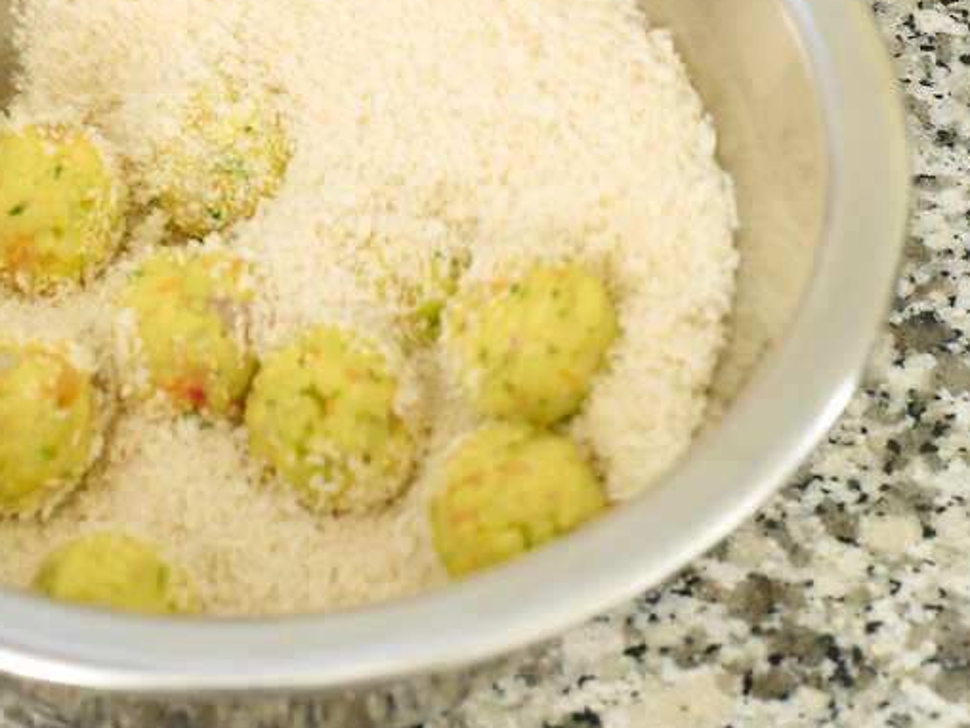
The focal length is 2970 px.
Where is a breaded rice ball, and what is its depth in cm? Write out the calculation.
Pixel: (508, 493)
Opposite edges: (430, 532), (587, 459)
Size in pixels = sqrt((587 - 430)**2 + (532 - 459)**2) = 173 px
Actual size ~ 3.4 cm
Depth = focal length * actual size / size in pixels = 2970 * 3.4 / 173 = 58.4 cm
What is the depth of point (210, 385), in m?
0.630
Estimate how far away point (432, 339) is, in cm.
65.1
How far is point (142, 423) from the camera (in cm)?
63.5
